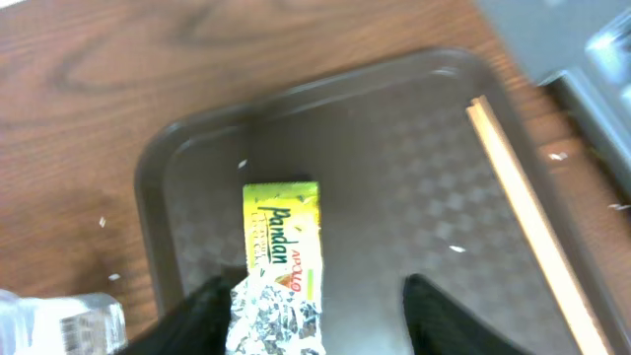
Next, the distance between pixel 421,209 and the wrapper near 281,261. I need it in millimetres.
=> 112 mm
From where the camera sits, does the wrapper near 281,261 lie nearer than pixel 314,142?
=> yes
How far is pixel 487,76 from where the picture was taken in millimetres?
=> 271 mm
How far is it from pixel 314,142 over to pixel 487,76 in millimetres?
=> 160 mm
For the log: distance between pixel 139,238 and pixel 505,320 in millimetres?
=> 276 mm
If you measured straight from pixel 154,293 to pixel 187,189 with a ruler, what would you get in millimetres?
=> 79 mm
